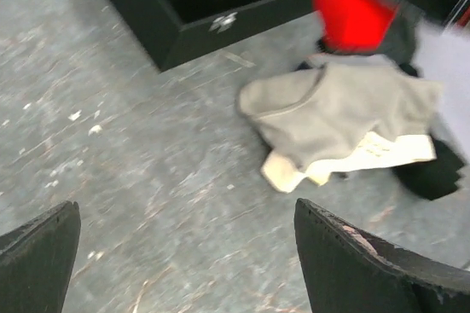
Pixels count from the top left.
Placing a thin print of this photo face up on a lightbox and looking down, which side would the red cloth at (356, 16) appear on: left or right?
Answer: right
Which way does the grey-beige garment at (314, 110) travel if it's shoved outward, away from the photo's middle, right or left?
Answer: right
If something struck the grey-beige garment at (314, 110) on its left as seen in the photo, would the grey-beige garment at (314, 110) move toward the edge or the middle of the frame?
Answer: the edge
